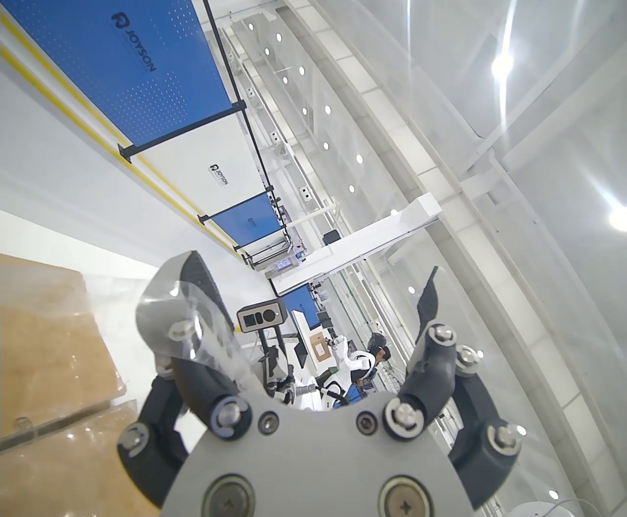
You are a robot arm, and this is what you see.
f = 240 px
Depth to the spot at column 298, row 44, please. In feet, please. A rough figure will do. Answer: 23 feet
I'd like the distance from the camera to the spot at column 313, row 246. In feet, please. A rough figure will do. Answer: 22 feet
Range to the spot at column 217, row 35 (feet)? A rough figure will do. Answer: 5 feet
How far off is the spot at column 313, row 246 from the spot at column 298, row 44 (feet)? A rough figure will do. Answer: 20 feet
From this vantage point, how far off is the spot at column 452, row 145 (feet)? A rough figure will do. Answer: 19 feet
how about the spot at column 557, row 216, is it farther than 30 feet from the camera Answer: Nope
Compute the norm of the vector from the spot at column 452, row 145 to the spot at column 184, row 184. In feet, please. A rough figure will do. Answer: 20 feet
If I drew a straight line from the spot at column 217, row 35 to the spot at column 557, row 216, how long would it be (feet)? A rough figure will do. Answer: 20 feet
